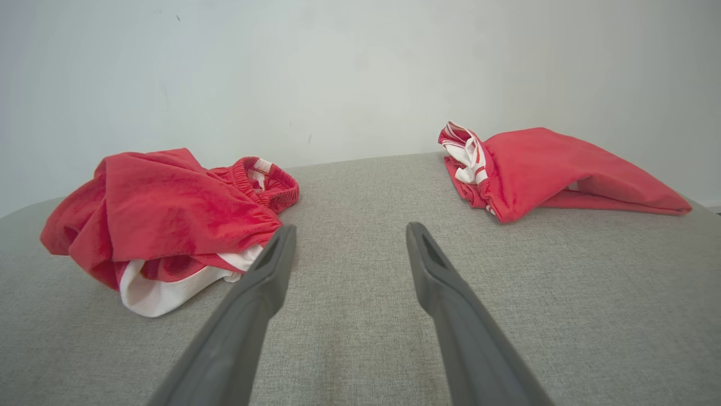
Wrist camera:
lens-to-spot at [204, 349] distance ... 60 mm
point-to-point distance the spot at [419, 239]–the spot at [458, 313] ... 31 mm
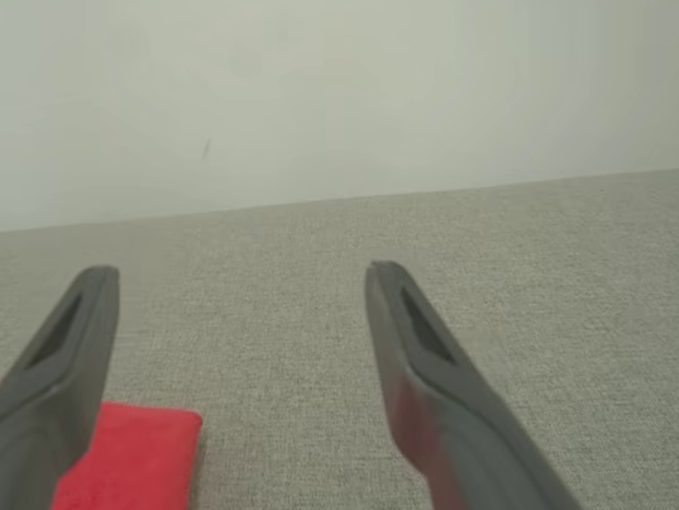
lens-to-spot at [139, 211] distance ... 616 mm
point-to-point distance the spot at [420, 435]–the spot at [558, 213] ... 343 mm
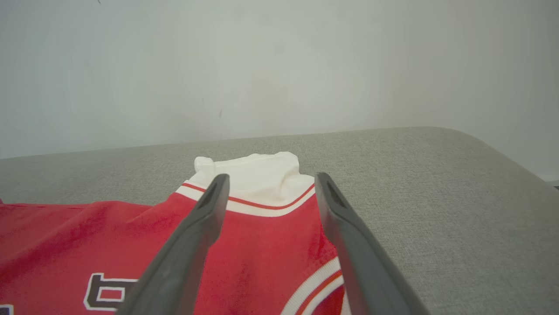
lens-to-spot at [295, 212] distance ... 193 mm
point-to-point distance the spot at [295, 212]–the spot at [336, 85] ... 367 mm
